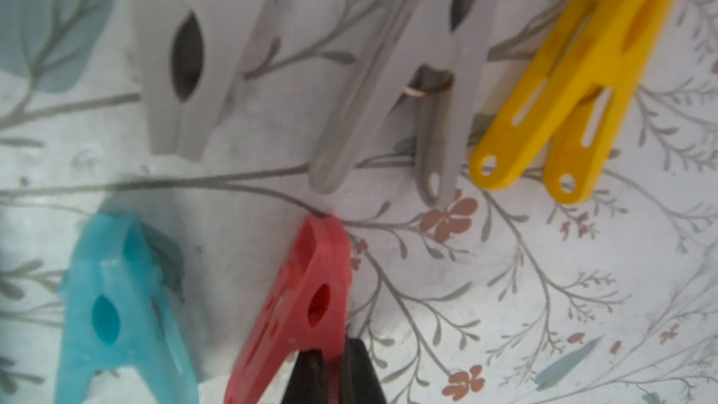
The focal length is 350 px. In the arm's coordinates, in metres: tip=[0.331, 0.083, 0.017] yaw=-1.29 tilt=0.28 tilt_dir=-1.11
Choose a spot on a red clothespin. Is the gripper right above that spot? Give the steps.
Red clothespin: pixel (307, 304)
Going straight down, the gripper lands at: (328, 342)
Gap right in the picture ≈ -0.009 m
Gap up in the picture ≈ 0.027 m
Picture right, in the arm's axes = (cos(yaw), sin(yaw)) = (cos(-1.29), sin(-1.29)) = (0.277, -0.961)
Picture up, in the arm's axes = (-sin(yaw), cos(yaw)) = (0.961, 0.277)
Move = gap right · picture right + gap up · picture up = -0.009 · (0.277, -0.961) + 0.027 · (0.961, 0.277) = (0.023, 0.016) m
Goal = tip + move = (0.331, 0.083) + (0.023, 0.016) = (0.354, 0.099) m
Distance to move = √(0.023² + 0.016²) = 0.028 m
Lined up (within 0.02 m)? 0.028 ≥ 0.02, so no
